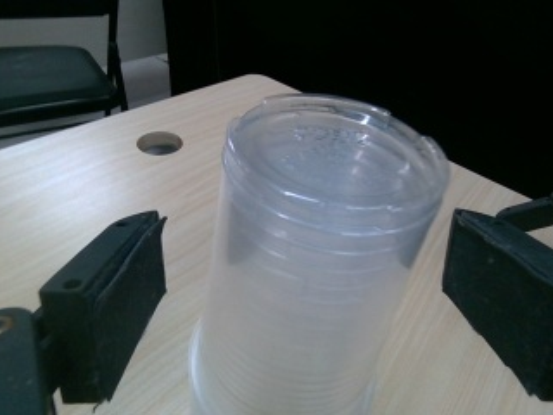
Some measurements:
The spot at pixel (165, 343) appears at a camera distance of 0.241 metres.
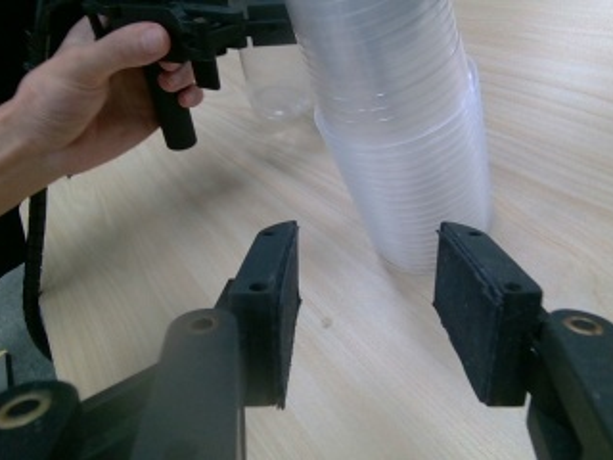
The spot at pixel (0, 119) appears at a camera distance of 0.254 metres.
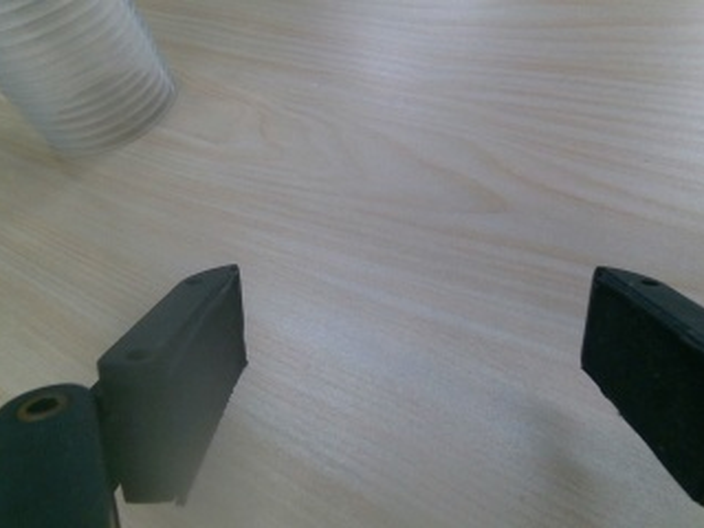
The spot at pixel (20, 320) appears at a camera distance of 0.179 metres.
